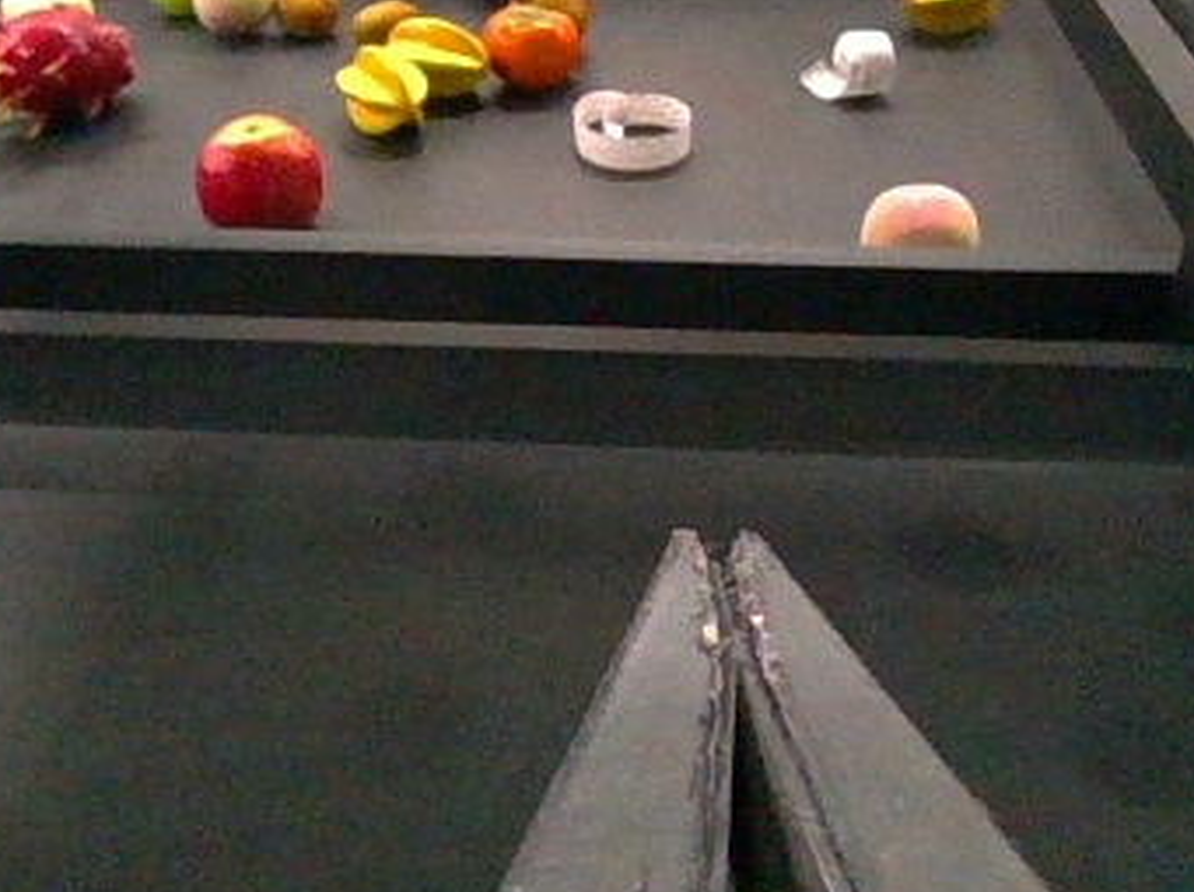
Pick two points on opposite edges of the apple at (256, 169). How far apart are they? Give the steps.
True size ≈ 9.1 cm
Edges: (197, 169), (320, 169)
Size in pixels = 320 - 197 = 123 px
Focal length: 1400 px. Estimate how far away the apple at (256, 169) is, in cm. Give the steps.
Depth = focal length · true size / size in pixels = 1400 · 9.1 / 123 = 103.6 cm
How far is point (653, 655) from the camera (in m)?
0.083
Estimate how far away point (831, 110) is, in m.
1.222
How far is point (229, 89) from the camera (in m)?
1.312
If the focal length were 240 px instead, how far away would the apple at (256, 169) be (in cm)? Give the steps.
Depth = focal length · true size / size in pixels = 240 · 9.1 / 123 = 17.8 cm
